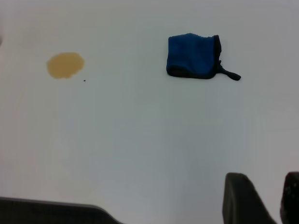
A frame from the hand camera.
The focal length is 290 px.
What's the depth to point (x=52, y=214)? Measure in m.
0.474
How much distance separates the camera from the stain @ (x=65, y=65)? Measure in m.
0.619
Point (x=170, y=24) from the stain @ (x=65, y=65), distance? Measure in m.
0.255
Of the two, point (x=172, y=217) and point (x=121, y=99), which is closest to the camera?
point (x=172, y=217)
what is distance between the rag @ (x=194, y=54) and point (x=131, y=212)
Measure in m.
0.339
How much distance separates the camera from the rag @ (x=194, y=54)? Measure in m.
0.615
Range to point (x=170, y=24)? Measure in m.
0.681
